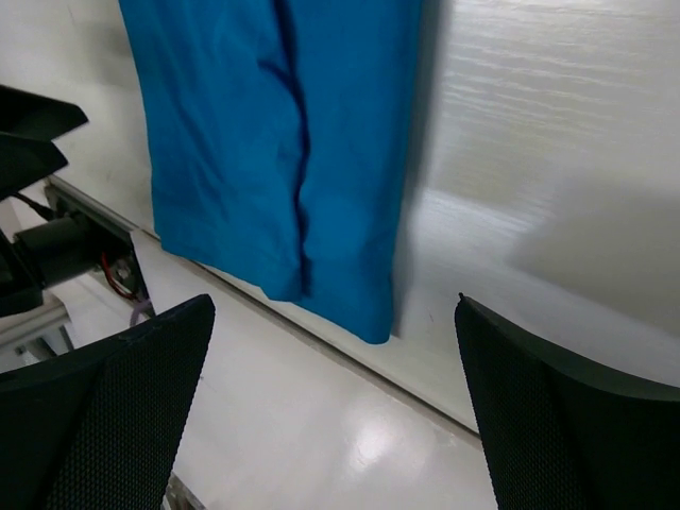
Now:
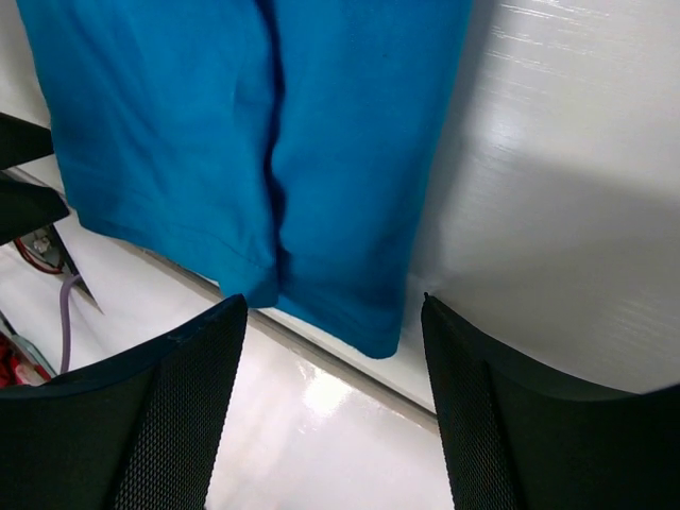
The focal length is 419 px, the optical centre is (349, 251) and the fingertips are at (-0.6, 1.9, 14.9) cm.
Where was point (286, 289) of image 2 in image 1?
[307, 288]
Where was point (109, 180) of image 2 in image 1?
[188, 214]
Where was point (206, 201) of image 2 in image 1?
[256, 226]
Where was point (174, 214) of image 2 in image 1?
[233, 237]
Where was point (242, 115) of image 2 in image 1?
[281, 164]
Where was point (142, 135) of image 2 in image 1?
[214, 181]
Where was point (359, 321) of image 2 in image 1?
[356, 311]
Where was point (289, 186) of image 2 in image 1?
[310, 213]
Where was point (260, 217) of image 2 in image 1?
[291, 232]
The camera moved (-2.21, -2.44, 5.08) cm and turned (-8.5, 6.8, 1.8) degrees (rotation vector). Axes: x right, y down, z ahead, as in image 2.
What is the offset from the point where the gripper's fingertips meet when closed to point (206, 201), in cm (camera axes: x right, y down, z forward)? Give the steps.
Match in image 1: (256, 226)
Lens distortion: small
Corrected for the turn = (256, 226) rotated by (8.5, -6.8, -1.8) degrees = (198, 164)
Shift in y = 164 - 201 = -37 px
Pixels from centre = 164 - 251 = -87 px
Depth = (focal length * move down - pixels from centre * move ahead) / shift = (419 * (-2.44) - (-87) * 5.08) / (-37) = (-1022.36 - (-441.96)) / (-37) = -580.4 / (-37) = 15.7 cm
Right of the camera = (x - centre x) * depth / focal length = (206 - 349) * 15.7 / 419 = -5.4 cm
Down from the camera = (y - centre y) * depth / focal length = (201 - 251) * 15.7 / 419 = -1.9 cm
From the fingertips = (right, down, depth) - fingertips = (-5.4, -1.9, 15.7) - (-0.6, 1.9, 14.9) = (-4.8, -3.8, 0.8) cm
Between the fingers? no
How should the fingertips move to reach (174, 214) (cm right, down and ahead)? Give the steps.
Match in image 1: (233, 237)
Lens distortion: small
Corrected for the turn = (233, 237) rotated by (8.5, -6.8, -1.8) degrees = (174, 177)
Shift in y = 177 - 214 = -37 px
Pixels from centre = 177 - 251 = -74 px
Depth = (focal length * move down - pixels from centre * move ahead) / shift = (419 * (-2.44) - (-74) * 5.08) / (-37) = (-1022.36 - (-375.92)) / (-37) = -646.44 / (-37) = 17.5 cm
Right of the camera = (x - centre x) * depth / focal length = (174 - 349) * 17.5 / 419 = -7.3 cm
Down from the camera = (y - centre y) * depth / focal length = (214 - 251) * 17.5 / 419 = -1.5 cm
From the fingertips = (right, down, depth) - fingertips = (-7.3, -1.5, 17.5) - (-0.6, 1.9, 14.9) = (-6.7, -3.4, 2.6) cm
Between the fingers? no
